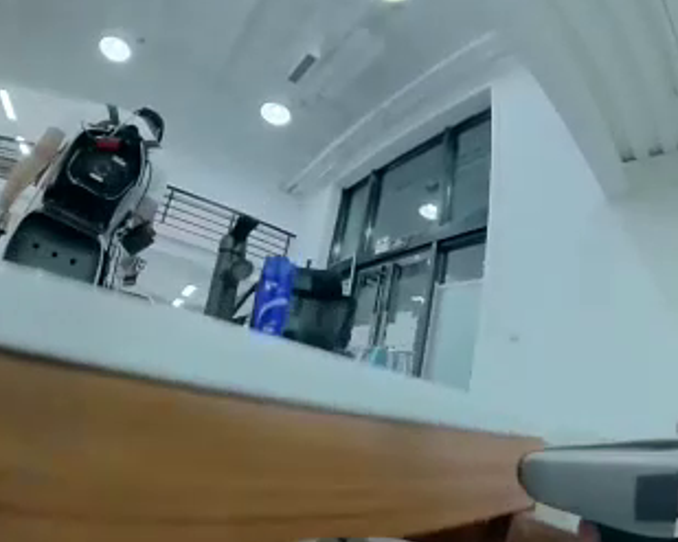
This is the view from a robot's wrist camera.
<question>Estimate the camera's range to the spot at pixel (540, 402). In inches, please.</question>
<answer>85.7</answer>
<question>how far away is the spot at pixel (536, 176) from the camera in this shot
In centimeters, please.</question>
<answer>304.1</answer>
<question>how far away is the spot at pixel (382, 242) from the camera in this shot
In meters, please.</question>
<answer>5.070</answer>
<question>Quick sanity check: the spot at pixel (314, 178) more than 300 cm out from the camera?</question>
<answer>Yep</answer>
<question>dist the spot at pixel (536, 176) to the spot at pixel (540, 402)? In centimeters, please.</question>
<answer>212.0</answer>
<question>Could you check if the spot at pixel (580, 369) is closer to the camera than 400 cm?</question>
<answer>Yep</answer>
